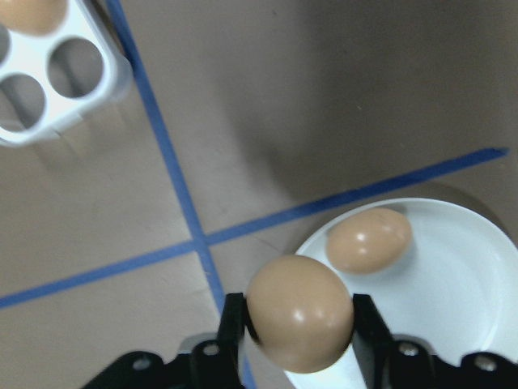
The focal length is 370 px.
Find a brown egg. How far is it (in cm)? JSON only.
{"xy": [299, 313], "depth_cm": 13.2}
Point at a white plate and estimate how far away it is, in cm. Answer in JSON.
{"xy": [461, 292], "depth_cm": 27.8}
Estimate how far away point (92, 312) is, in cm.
30.5
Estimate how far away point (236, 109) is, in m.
0.267
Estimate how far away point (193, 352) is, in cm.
10.6
